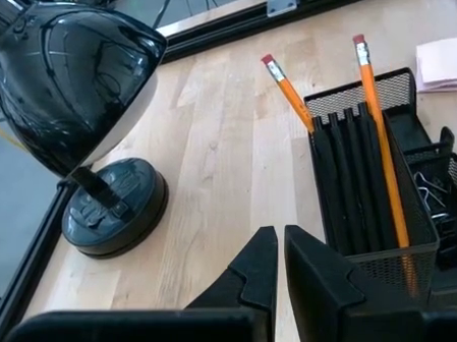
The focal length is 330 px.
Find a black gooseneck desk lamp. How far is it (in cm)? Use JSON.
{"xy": [67, 56], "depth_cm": 20.5}
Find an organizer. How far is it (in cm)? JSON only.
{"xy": [420, 156], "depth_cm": 28.6}
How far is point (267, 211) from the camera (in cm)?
32.9
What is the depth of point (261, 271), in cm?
7.2
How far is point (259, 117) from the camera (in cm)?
42.6
